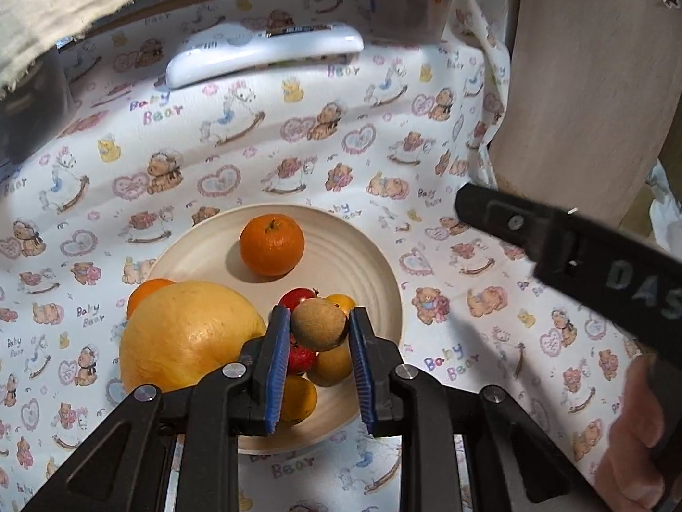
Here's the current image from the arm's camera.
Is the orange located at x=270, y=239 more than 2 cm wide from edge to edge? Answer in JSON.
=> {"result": true}
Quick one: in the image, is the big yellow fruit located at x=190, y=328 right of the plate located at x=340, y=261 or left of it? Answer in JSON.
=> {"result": "left"}
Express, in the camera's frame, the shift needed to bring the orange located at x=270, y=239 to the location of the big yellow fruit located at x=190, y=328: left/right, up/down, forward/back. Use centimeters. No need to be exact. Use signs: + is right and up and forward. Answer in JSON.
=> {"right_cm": -2, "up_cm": -4, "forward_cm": -10}
